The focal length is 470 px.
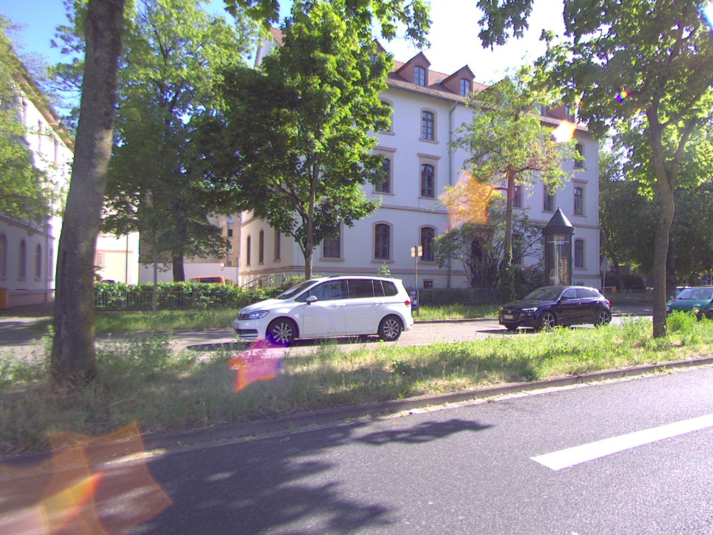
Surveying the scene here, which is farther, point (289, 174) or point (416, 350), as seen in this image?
point (289, 174)

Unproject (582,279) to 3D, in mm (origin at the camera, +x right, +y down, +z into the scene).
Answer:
(18643, 938, 37957)

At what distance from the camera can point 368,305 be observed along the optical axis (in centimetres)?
1163

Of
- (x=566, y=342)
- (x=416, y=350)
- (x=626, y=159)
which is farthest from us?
(x=626, y=159)

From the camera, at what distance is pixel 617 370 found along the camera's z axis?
693cm

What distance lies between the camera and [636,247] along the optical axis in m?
38.8

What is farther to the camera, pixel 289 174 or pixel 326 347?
pixel 289 174

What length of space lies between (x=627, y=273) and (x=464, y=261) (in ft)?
118

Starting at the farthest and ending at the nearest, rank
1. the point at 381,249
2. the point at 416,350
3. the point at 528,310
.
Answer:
the point at 381,249 > the point at 528,310 > the point at 416,350

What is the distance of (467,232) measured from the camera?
30913mm

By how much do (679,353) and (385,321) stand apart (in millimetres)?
6301

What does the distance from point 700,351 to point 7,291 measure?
31.5 metres

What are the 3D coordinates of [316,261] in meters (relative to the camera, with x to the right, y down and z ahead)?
(-2.36, -0.33, 28.41)

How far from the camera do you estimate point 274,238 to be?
103 ft

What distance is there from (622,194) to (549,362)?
32.2 metres

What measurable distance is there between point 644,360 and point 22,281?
110ft

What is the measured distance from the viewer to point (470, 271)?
33525 mm

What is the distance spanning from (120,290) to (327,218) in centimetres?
958

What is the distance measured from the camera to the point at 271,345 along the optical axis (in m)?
10.2

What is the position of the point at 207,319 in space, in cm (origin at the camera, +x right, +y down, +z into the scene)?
(-503, 169, 1640)

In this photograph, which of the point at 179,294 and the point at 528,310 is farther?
the point at 179,294

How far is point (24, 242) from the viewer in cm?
2993

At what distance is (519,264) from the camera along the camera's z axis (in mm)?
30841
